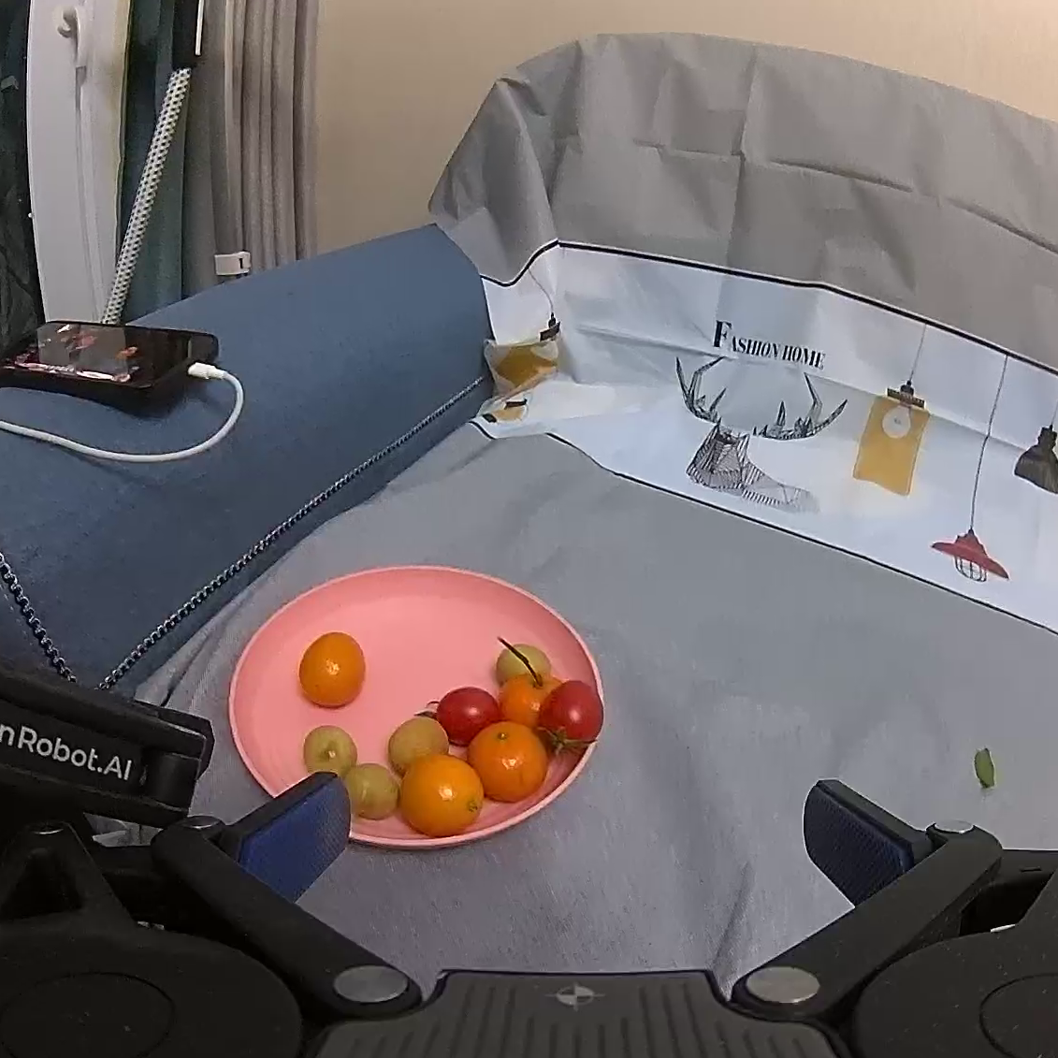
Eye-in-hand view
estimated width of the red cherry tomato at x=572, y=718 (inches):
1.2
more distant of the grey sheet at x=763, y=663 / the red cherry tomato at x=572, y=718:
grey sheet
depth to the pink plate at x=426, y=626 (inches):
16.5
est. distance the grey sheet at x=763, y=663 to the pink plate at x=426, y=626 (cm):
21.4
